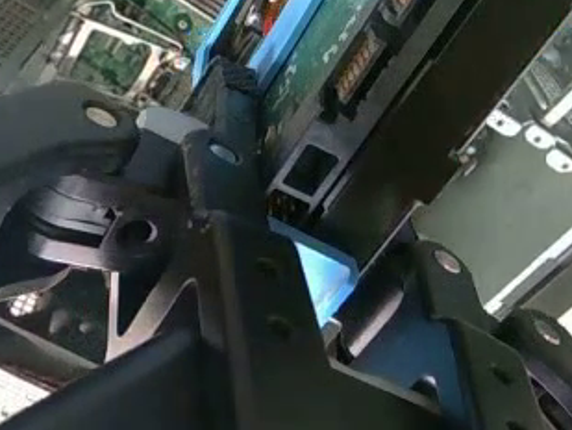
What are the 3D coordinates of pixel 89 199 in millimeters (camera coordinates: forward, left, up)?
(103, 28, 2)

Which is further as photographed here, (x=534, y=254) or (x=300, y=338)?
(x=534, y=254)

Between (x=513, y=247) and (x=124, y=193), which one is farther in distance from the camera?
(x=513, y=247)

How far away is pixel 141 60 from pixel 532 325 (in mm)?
355

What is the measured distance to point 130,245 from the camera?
0.11 m

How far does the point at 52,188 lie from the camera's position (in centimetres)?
9.9

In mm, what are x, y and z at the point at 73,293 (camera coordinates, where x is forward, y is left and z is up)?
(418, 122, -45)

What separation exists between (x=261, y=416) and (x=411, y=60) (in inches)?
2.44

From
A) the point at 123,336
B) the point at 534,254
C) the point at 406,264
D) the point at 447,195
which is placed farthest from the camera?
the point at 447,195

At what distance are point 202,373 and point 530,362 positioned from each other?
60mm

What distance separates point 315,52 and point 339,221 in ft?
0.10

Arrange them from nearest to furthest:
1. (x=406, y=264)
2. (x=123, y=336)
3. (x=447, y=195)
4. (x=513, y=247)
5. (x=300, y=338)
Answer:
(x=300, y=338)
(x=123, y=336)
(x=406, y=264)
(x=513, y=247)
(x=447, y=195)

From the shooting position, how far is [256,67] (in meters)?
0.15

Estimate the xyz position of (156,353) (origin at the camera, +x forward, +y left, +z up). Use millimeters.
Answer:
(80, 14, -15)

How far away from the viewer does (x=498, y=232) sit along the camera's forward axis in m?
0.40

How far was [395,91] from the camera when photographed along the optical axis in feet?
0.37

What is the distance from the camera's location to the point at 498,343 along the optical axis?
10.4cm

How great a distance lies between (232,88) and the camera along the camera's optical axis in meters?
0.14

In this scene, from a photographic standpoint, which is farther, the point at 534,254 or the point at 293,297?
the point at 534,254

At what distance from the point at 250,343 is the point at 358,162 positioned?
49 millimetres

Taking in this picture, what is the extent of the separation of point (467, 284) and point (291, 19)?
0.196ft

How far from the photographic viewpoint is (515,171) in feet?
1.37

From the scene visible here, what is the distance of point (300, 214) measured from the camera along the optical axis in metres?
0.12
